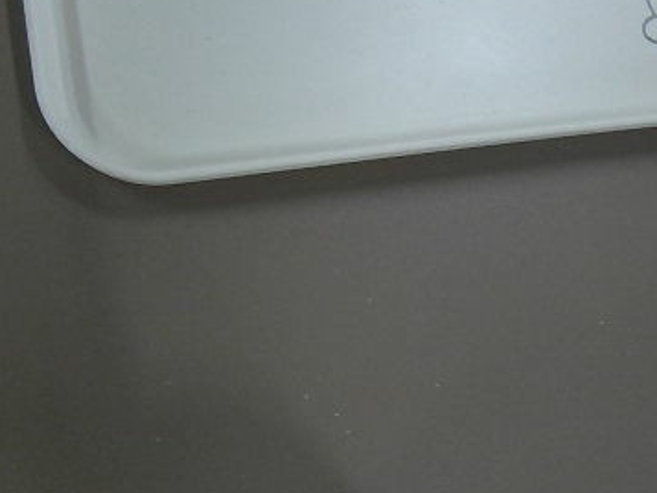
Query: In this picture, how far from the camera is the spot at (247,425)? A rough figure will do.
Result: 27 cm
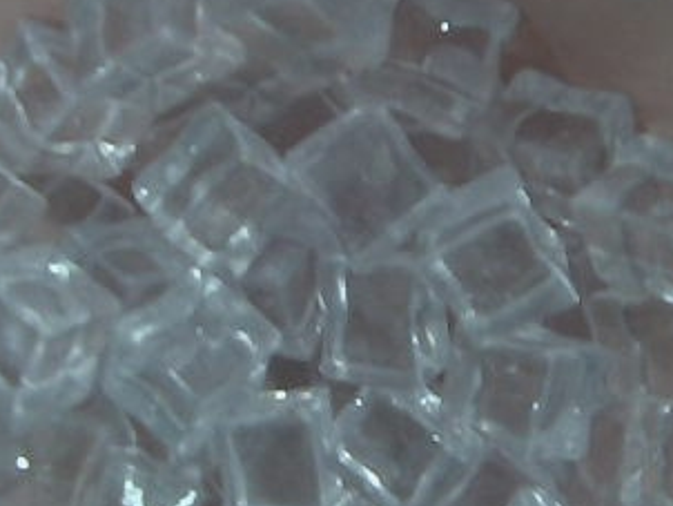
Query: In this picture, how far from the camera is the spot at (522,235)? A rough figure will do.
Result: 19 cm
